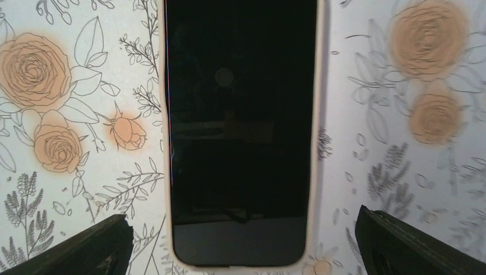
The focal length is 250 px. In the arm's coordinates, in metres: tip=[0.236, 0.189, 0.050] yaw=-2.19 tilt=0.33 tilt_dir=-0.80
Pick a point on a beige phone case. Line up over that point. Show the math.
Beige phone case: at (322, 73)
Going straight down, the gripper lands at: (245, 194)
Offset right in the picture ≈ 0.041 m
Offset up in the picture ≈ 0.063 m
Picture right, in the arm's axes = (cos(yaw), sin(yaw)) = (cos(-2.19), sin(-2.19)) = (-0.580, -0.814)
Picture up, in the arm's axes = (-sin(yaw), cos(yaw)) = (0.814, -0.580)
Move = offset right * picture right + offset up * picture up = 0.041 * (-0.580, -0.814) + 0.063 * (0.814, -0.580) = (0.028, -0.070) m
Target = tip + move = (0.236, 0.189) + (0.028, -0.070) = (0.264, 0.119) m
Distance to move = sqrt(0.028^2 + (-0.070)^2) = 0.075 m
Lined up before moving (within 0.02 m)? 0.075 >= 0.02, so no
